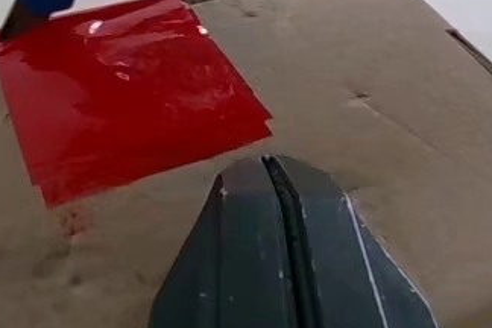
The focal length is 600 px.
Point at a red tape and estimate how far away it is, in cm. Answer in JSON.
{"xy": [123, 93], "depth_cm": 12.1}
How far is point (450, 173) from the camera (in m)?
0.114
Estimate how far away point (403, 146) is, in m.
0.119
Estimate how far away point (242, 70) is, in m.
0.129
